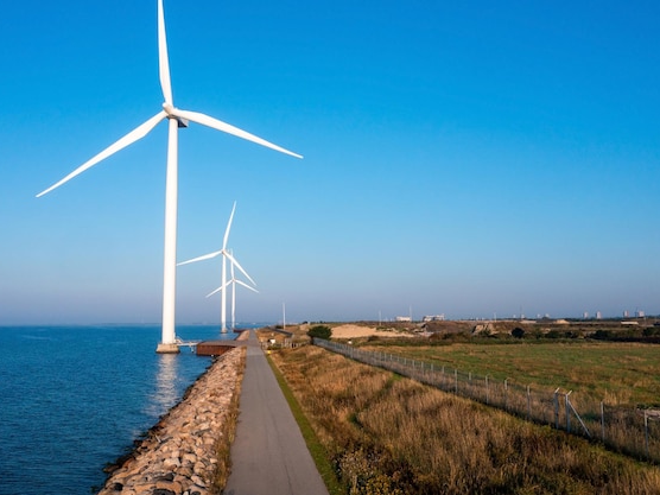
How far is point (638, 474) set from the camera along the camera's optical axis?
467 inches

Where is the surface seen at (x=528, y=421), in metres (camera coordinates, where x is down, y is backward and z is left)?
(5.38, -17.74, -6.12)

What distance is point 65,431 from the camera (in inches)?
1012

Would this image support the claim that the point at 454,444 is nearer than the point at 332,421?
Yes

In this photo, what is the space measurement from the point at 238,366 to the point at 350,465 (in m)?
32.9

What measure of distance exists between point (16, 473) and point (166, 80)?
135 ft

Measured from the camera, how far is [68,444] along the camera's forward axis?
75.6 feet

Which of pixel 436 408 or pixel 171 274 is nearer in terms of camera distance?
pixel 436 408

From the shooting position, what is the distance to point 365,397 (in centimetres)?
2598

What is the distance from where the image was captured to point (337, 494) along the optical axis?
1217cm

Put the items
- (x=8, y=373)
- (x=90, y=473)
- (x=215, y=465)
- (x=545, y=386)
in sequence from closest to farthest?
1. (x=215, y=465)
2. (x=90, y=473)
3. (x=545, y=386)
4. (x=8, y=373)

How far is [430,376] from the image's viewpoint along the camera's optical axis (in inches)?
1108

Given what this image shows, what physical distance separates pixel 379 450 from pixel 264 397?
12825 millimetres

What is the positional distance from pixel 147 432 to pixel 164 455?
897 centimetres

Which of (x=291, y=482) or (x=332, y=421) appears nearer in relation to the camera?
(x=291, y=482)

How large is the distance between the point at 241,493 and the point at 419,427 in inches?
309

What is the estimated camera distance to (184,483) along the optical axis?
13.5 metres

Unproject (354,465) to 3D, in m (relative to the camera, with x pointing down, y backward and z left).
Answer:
(5.28, -13.82, -0.58)

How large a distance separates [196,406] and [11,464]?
8.03 metres

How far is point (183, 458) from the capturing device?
1578 cm

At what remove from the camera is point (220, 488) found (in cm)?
1268

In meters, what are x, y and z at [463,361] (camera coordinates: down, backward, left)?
(9.76, -49.15, -11.41)

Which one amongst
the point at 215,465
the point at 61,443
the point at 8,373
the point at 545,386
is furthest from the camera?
the point at 8,373
